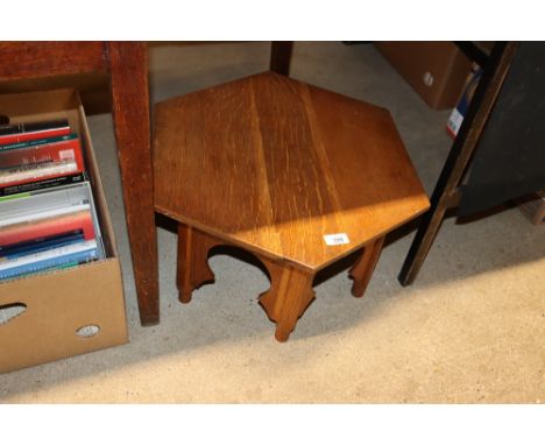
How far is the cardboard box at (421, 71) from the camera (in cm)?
190.3
